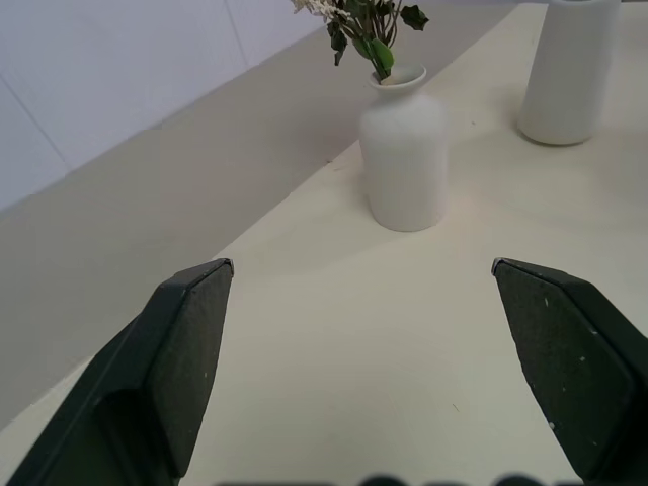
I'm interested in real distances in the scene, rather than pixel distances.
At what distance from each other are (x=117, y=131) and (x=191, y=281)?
0.705 meters

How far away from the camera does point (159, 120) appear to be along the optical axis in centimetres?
70.8

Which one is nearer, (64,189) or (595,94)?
(595,94)

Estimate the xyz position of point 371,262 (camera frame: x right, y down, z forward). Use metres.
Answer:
(0.041, 0.015, 0.362)

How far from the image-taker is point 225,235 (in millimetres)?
436

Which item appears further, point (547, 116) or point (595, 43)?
point (547, 116)

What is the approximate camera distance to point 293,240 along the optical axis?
406mm

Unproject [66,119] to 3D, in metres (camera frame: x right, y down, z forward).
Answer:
(-0.399, -0.195, 0.608)

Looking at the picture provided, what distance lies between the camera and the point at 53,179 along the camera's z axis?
626 mm

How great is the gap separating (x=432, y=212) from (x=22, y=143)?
59.4 cm

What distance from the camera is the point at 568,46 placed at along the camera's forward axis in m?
0.361

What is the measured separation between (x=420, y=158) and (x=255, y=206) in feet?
0.683

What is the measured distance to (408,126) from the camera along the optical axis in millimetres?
314

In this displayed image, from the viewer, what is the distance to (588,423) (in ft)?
0.224

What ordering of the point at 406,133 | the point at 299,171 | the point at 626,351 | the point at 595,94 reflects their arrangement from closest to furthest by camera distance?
1. the point at 626,351
2. the point at 406,133
3. the point at 595,94
4. the point at 299,171

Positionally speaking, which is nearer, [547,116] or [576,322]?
[576,322]

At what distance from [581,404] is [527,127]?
0.436m

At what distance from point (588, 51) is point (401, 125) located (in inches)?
7.84

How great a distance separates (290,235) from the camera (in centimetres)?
41.3

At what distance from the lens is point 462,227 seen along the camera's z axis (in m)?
0.369

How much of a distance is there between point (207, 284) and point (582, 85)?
0.428 meters

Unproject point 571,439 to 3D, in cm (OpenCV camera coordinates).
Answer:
(4.5, 3.6, 7.3)

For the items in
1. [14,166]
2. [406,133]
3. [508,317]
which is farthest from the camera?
[14,166]
